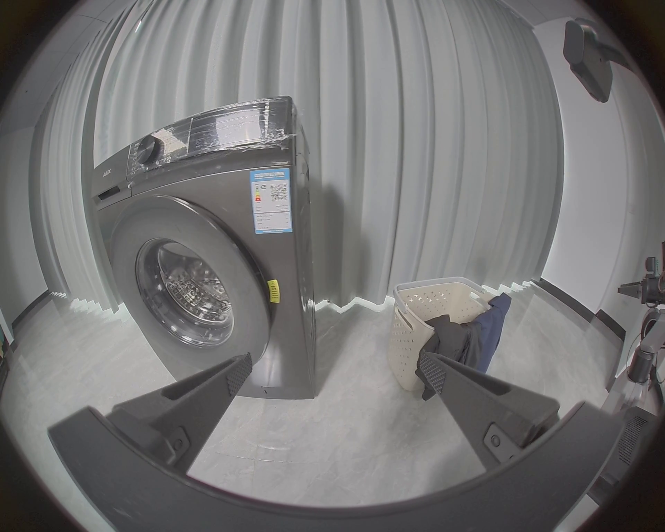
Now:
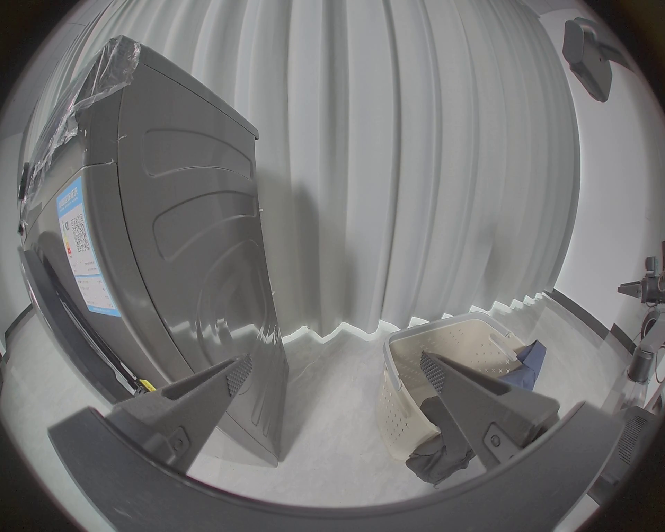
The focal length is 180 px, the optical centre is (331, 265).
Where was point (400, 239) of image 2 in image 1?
[402, 229]
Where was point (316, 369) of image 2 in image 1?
[338, 330]
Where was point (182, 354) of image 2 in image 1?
[302, 262]
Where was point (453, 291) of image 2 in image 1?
[446, 273]
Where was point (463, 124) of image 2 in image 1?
[451, 141]
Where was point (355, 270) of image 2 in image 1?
[368, 252]
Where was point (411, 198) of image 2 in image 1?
[410, 198]
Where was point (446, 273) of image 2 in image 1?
[438, 256]
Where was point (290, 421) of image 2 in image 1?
[321, 366]
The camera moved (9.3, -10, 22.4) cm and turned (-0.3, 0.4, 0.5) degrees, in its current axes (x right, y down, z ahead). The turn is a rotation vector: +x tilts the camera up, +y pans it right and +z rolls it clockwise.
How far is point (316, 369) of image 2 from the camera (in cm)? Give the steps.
Match in image 1: (338, 330)
Lens distortion: too large to triangulate
Estimated depth ≈ 68.3 cm
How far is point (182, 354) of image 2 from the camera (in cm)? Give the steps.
Match in image 1: (302, 262)
Lens distortion: too large to triangulate
Estimated depth ≈ 14.3 cm
